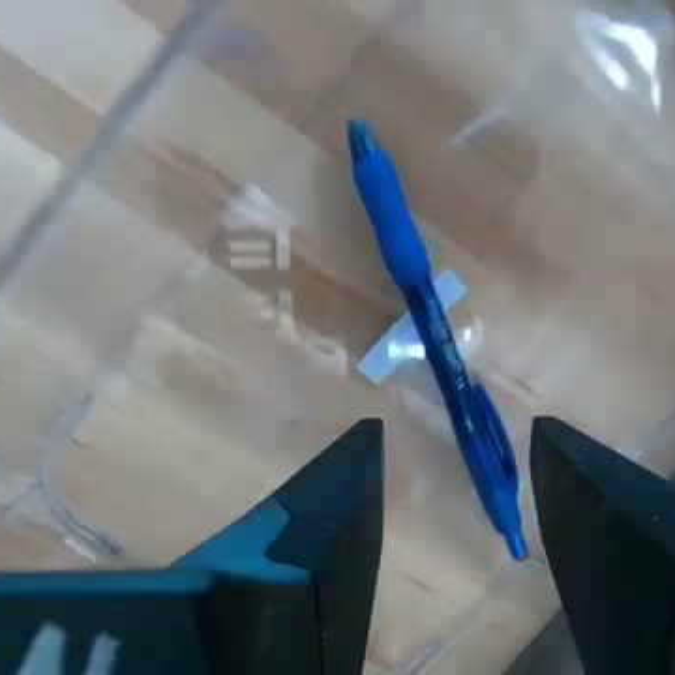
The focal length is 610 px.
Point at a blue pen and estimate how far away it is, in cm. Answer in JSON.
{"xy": [434, 338], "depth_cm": 17.5}
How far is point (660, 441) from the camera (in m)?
0.20
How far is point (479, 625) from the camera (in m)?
0.21
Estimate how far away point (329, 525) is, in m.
0.07
